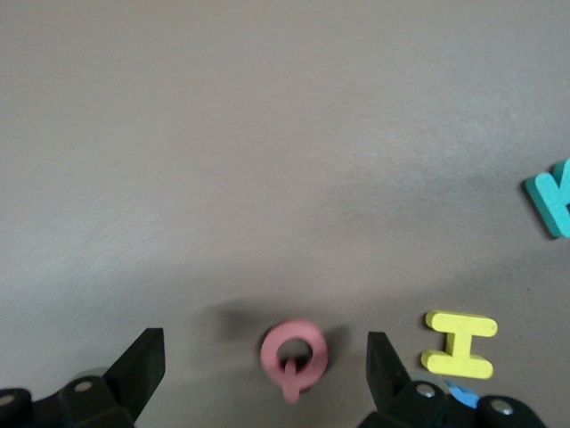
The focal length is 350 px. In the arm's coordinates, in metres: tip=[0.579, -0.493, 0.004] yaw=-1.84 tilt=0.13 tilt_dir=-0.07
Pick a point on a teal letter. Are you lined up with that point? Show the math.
Teal letter: pixel (549, 191)
Spot straight below the gripper: (266, 345)
Gap right in the image: about 0.138 m
Gap up in the image: about 0.072 m
Image right, in the arm's axes = (cos(yaw), sin(yaw)) = (cos(-1.84), sin(-1.84)) = (-0.266, -0.964)
Image up, in the arm's axes = (-sin(yaw), cos(yaw)) = (0.964, -0.266)
Move = gap right * image right + gap up * image up = 0.138 * (-0.266, -0.964) + 0.072 * (0.964, -0.266) = (0.033, -0.152) m
Target = tip + move = (0.579, -0.493) + (0.033, -0.152) = (0.612, -0.645) m
Distance to move = sqrt(0.033^2 + (-0.152)^2) = 0.156 m
Lined up (within 0.02 m)? 0.156 >= 0.02, so no
